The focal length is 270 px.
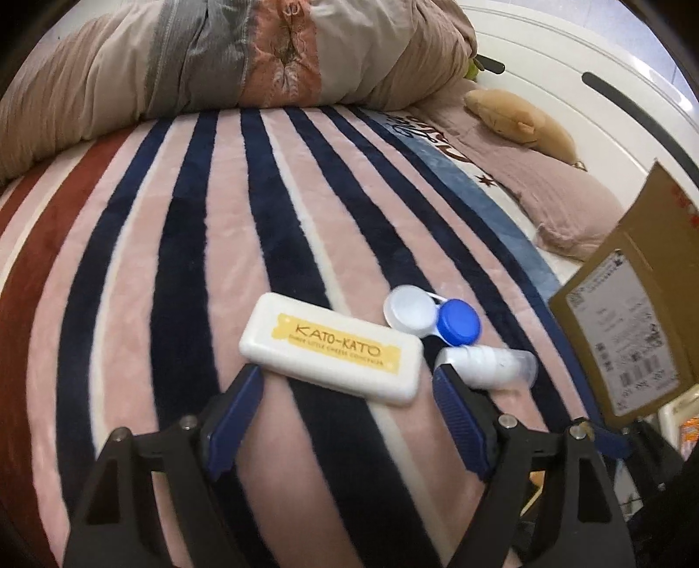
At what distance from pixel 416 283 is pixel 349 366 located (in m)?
0.084

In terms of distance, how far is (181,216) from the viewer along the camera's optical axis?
158 mm

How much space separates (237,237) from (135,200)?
0.368ft

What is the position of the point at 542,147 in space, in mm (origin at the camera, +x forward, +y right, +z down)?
(329, 347, -265)

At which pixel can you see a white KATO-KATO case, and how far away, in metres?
[332,352], 0.112 metres

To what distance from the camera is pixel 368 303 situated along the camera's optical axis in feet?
0.496

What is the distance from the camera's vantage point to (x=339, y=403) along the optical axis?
0.114 m

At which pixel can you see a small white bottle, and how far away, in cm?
[489,365], 12.3 cm

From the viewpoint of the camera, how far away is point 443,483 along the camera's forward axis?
0.098 meters

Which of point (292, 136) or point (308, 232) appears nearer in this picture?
point (308, 232)

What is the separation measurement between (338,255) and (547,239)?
269 millimetres

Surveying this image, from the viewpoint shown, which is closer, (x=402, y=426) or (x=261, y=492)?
(x=261, y=492)

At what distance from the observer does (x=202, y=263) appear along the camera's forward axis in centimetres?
13.8

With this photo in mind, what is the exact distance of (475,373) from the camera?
0.404 ft

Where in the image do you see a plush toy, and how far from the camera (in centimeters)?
[520,122], 29.5 centimeters

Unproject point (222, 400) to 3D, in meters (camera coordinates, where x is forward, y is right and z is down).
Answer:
(0.082, -0.045, 0.037)

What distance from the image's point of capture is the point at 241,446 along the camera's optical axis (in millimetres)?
91

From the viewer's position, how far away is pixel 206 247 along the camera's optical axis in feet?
0.478

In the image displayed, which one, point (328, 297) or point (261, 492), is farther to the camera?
point (328, 297)

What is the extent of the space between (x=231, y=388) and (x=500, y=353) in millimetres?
133

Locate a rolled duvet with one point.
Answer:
[219, 61]
